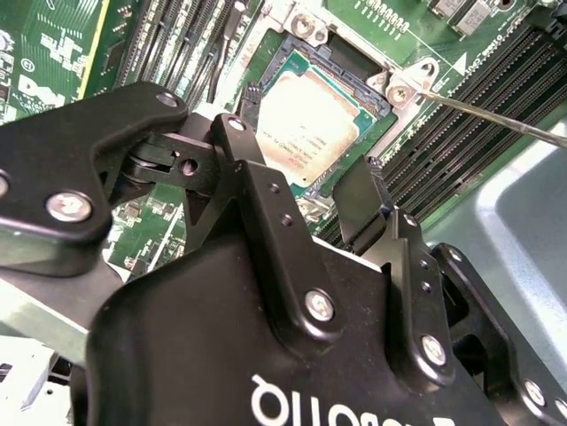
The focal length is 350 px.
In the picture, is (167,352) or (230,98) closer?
(167,352)

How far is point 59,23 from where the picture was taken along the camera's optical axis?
13.4 centimetres

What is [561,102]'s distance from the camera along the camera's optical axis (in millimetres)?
141

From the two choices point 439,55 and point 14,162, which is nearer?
point 14,162

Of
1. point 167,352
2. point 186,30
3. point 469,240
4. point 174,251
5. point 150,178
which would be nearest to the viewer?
point 167,352

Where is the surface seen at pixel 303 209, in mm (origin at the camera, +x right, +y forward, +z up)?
(11, 180, 1)

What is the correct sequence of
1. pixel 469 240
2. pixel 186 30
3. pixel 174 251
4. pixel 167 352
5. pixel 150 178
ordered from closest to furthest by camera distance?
pixel 167 352
pixel 150 178
pixel 186 30
pixel 469 240
pixel 174 251

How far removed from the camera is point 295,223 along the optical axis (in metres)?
0.083

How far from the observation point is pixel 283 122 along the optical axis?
14.9cm

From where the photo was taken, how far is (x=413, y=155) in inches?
6.31

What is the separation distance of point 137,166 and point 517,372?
0.114m

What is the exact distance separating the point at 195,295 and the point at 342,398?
32 mm

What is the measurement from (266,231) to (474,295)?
73 millimetres

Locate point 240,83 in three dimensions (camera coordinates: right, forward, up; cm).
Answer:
(-1.7, 14.4, 5.2)

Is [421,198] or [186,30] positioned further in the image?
[421,198]

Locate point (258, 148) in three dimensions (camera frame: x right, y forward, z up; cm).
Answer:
(-0.7, 10.8, 1.9)

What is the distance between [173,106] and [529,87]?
0.137m

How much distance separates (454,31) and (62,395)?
23.5 centimetres

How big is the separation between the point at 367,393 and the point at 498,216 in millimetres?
130

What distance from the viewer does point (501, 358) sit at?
0.092m

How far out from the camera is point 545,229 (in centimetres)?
14.0

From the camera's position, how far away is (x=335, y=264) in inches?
3.49

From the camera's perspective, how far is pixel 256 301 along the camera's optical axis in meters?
0.069
